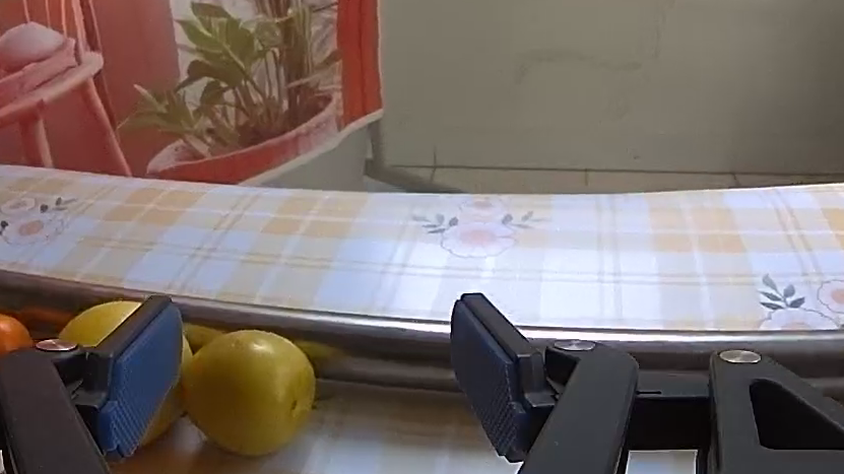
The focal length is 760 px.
How wide must the gripper open to fit around the large lemon at [247, 387]?
[A] 4.5 centimetres [B] 7.7 centimetres
-> [A] 4.5 centimetres
From this vantage point, how far off is the large lemon at [247, 387]?
[A] 16.2 centimetres [B] 24.9 centimetres [C] 38.5 centimetres
-> [B] 24.9 centimetres
